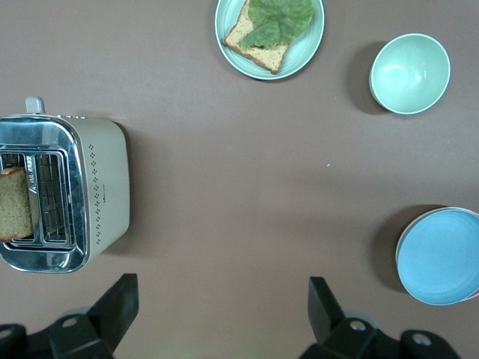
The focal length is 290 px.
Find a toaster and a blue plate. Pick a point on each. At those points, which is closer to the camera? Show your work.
Toaster: at (63, 193), depth ≈ 43.9 cm
Blue plate: at (441, 256), depth ≈ 59.3 cm
Compare the depths: 43.9 < 59.3
Closer: toaster
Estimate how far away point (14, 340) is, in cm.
9.5
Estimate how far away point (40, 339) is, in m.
0.102
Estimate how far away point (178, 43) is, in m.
0.558
